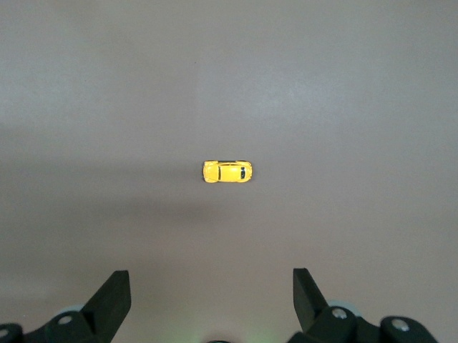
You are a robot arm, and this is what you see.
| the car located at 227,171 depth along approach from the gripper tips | 41.9 cm. |
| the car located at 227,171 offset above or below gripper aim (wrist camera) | Up: 1.3 cm. |
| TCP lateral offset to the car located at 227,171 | Right: 0.7 cm. |
